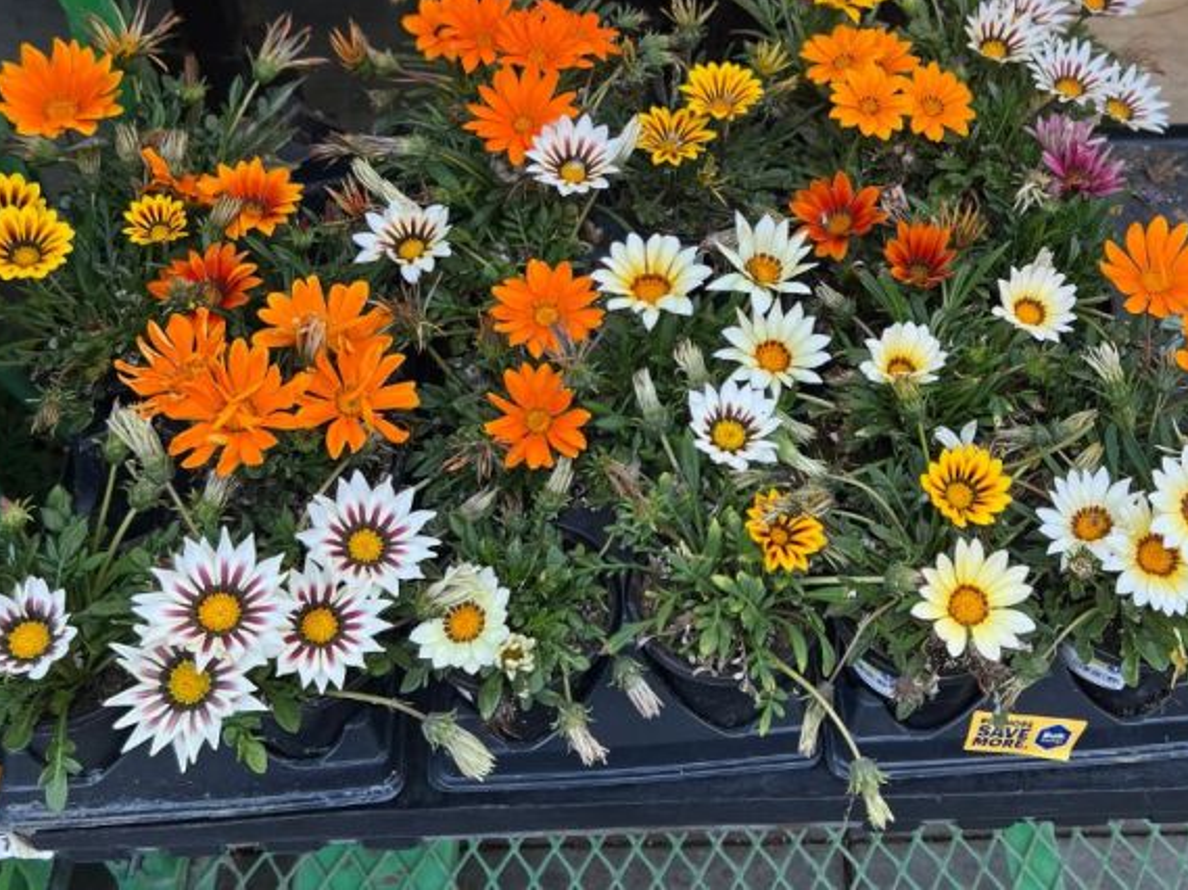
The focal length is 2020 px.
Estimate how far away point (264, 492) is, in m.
1.240
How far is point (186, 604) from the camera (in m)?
1.093
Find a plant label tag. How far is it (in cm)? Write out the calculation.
Location: (1024, 736)
Edges: (965, 734), (1080, 736)
Size in the image = √((1080 - 965)² + (736 - 734)²) = 115 px
Real size ≈ 6.9 cm
Distance = focal length × real size / size in the image = 2020 × 6.9 / 115 = 121.2 cm
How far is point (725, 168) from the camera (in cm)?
140.4
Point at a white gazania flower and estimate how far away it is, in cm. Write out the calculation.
Location: (180, 698)
Edges: (105, 700), (266, 707)
Size in the image = √((266 - 105)² + (707 - 700)²) = 161 px
Real size ≈ 8.6 cm
Distance = focal length × real size / size in the image = 2020 × 8.6 / 161 = 107.9 cm
